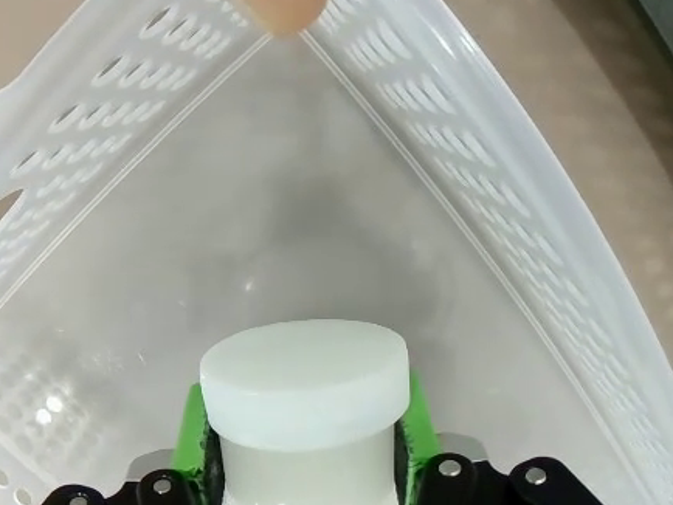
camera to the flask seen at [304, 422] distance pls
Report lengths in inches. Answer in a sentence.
From where the picture was taken, the flask seen at [304, 422] is about 4.5 inches away.
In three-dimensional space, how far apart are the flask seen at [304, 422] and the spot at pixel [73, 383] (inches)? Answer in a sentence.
The flask seen at [304, 422] and the spot at pixel [73, 383] sit about 3.9 inches from each other.
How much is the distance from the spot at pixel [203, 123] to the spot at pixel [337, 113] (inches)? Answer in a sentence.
The distance from the spot at pixel [203, 123] to the spot at pixel [337, 113] is 1.4 inches.
